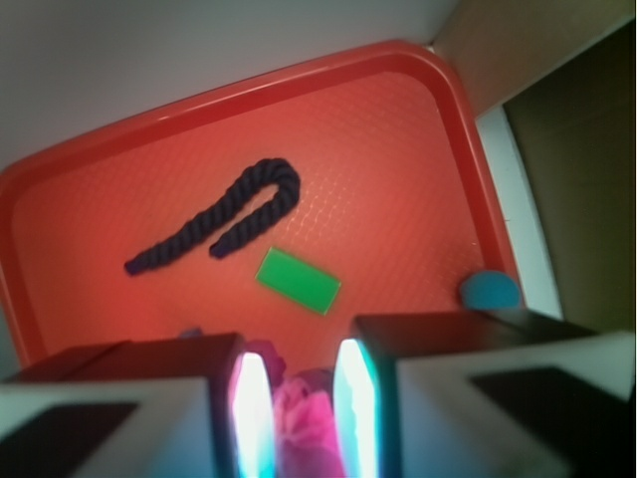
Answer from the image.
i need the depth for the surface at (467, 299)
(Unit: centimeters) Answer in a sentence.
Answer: The distance between the lens and the surface at (467, 299) is 24.9 cm.
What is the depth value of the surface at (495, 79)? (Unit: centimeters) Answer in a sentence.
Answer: The distance from the camera to the surface at (495, 79) is 21.4 cm.
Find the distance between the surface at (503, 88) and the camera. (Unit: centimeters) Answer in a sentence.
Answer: The camera is separated from the surface at (503, 88) by 21.0 cm.
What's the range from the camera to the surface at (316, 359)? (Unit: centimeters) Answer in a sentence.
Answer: Measured from the camera, the surface at (316, 359) is 26.2 cm away.
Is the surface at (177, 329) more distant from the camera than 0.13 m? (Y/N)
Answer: Y
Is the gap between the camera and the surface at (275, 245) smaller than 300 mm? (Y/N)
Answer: Y
